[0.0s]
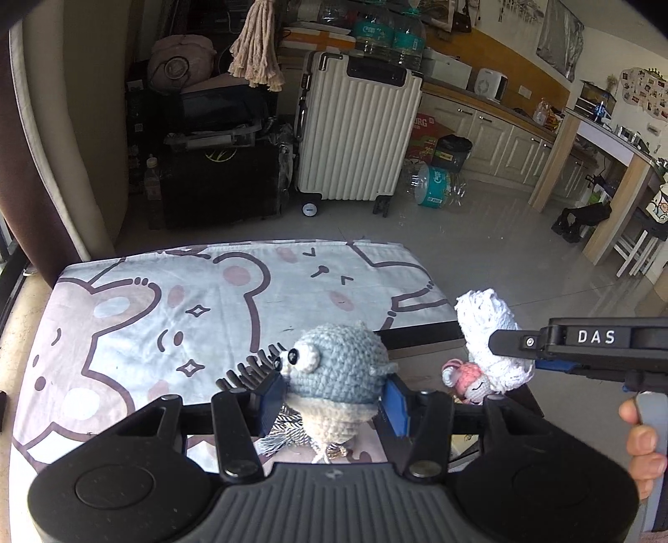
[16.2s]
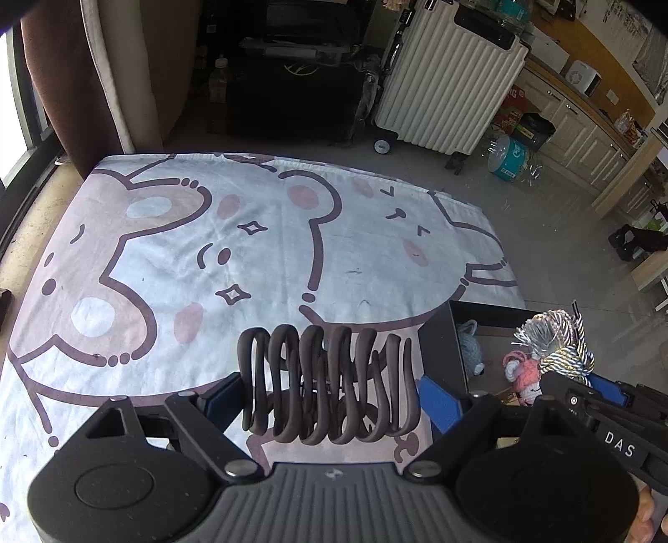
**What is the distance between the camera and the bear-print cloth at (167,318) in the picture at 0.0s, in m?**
0.410 metres.

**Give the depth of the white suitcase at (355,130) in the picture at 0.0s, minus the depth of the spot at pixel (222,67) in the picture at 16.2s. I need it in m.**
0.273 metres.

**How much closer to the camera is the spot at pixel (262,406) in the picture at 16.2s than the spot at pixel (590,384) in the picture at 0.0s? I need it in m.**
0.567 metres.

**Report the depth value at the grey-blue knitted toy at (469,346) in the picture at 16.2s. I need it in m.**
0.299 metres.

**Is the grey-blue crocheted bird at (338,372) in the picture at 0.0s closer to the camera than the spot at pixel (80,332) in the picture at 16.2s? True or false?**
True.

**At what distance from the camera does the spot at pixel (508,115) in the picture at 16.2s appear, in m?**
0.958 metres.

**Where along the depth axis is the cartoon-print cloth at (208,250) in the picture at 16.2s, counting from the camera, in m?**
0.342 metres.

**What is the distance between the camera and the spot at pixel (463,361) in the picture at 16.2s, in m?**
0.268 metres.

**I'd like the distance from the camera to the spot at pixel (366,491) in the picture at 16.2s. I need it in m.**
0.054 metres.

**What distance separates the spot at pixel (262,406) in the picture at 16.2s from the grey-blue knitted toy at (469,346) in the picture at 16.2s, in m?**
0.242 metres.

